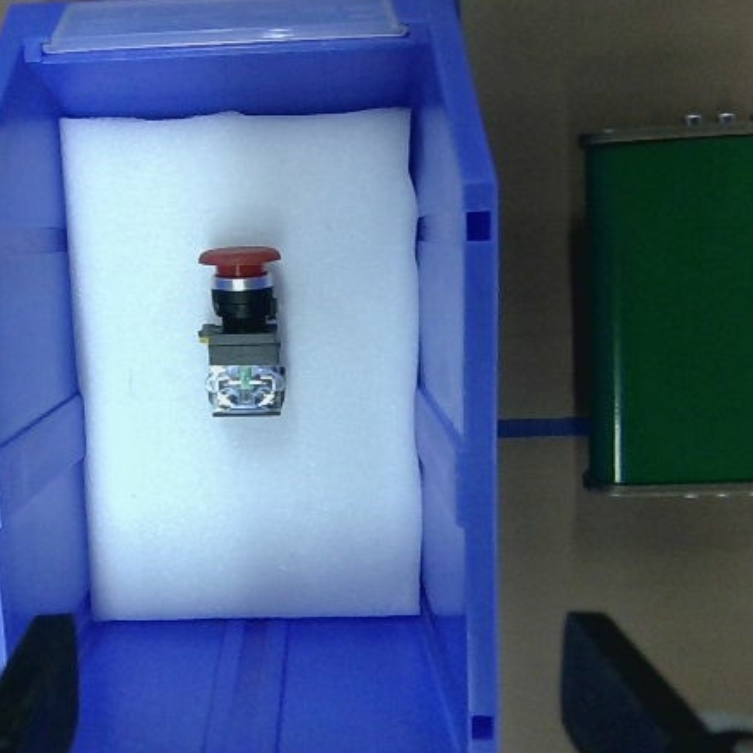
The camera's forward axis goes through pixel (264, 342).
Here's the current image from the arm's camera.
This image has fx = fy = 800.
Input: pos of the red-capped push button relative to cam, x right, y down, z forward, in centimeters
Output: (-1.3, -3.6, 35.9)
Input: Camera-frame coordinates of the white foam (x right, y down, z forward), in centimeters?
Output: (-2.1, 8.9, 41.1)
